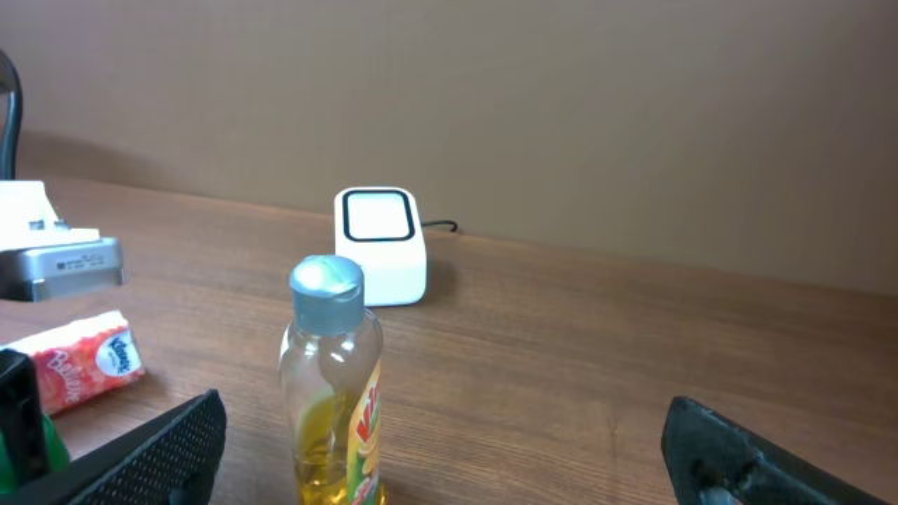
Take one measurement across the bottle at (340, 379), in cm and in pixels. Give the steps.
Physical span ~ 4.3 cm
Endpoints: (281, 381), (378, 379)
Span in the image = sqrt((378 - 281)**2 + (381 - 379)**2) = 97 px
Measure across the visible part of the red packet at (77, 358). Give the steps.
Physical span ~ 5.4 cm
Endpoints: (64, 325), (92, 395)
Span in the image = sqrt((92 - 64)**2 + (395 - 325)**2) = 75 px
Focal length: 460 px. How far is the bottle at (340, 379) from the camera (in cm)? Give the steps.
Depth = focal length * physical span / span in the image = 460 * 4.3 / 97 = 20.4 cm
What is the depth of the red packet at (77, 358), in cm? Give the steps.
Depth = focal length * physical span / span in the image = 460 * 5.4 / 75 = 33.1 cm
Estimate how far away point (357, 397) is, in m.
0.201
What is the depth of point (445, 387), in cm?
36.5
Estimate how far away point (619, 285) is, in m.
0.534
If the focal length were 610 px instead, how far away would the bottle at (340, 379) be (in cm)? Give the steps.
Depth = focal length * physical span / span in the image = 610 * 4.3 / 97 = 27.0 cm
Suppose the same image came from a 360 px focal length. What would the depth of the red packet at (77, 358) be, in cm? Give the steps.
Depth = focal length * physical span / span in the image = 360 * 5.4 / 75 = 25.9 cm
